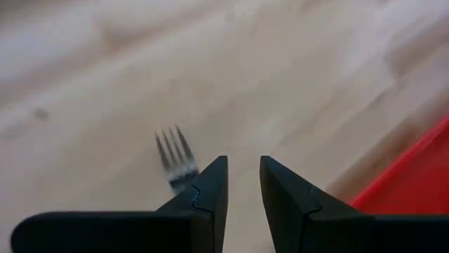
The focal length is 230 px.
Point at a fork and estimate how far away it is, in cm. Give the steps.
Location: (179, 164)
Endpoints: (163, 164), (192, 154)
Span in pixels = √((192 - 163)² + (164 - 154)²) = 31 px
Physical span ≈ 3.1 cm
Distance from the camera = focal length × physical span / span in pixels = 230 × 3.1 / 31 = 23.0 cm
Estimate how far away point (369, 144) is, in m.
0.290
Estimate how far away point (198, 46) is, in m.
0.256
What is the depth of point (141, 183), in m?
0.224
